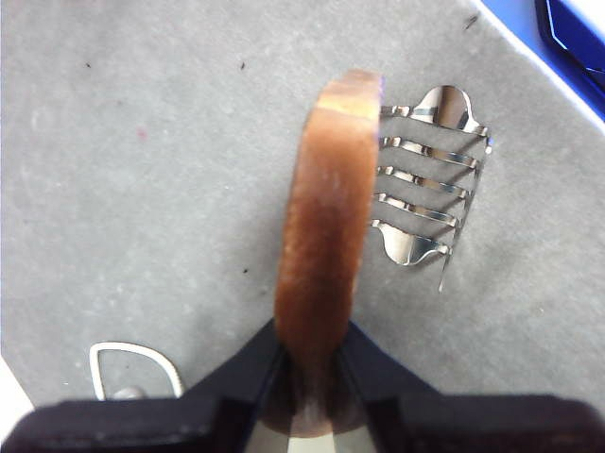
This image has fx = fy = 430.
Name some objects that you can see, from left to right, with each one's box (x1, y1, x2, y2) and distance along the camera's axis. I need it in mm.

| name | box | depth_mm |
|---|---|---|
| white wire loop | [89, 342, 183, 400] | 465 |
| shiny metal clip | [371, 86, 492, 292] | 254 |

